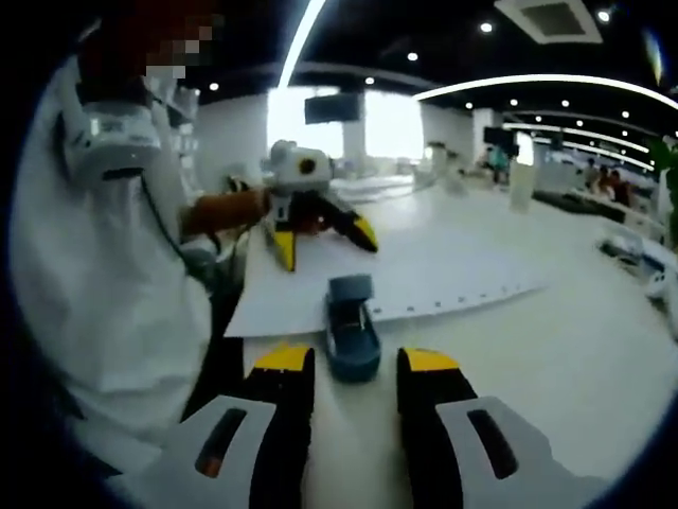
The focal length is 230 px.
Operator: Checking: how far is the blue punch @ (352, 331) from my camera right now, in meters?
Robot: 0.12 m
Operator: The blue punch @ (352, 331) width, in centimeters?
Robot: 3 cm
